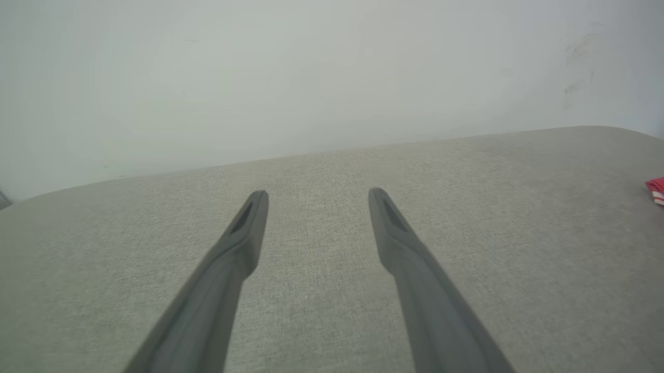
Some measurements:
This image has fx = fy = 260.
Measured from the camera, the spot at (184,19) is 43.9 cm away.
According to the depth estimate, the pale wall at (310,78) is 51.9 cm from the camera.
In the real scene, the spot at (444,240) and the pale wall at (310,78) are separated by 42.1 cm, point to point.
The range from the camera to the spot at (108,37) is 43.5 cm.
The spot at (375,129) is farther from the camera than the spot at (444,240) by 37.9 cm.
